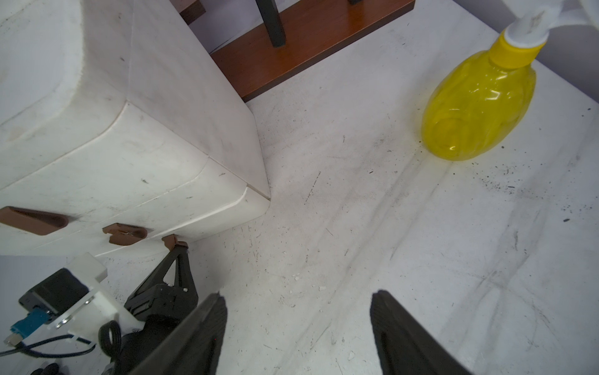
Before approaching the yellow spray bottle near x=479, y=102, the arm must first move 7 inches right and 2 inches up.
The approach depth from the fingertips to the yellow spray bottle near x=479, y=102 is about 6 inches.
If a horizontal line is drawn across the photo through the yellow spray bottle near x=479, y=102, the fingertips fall below it.
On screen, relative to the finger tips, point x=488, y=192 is higher.
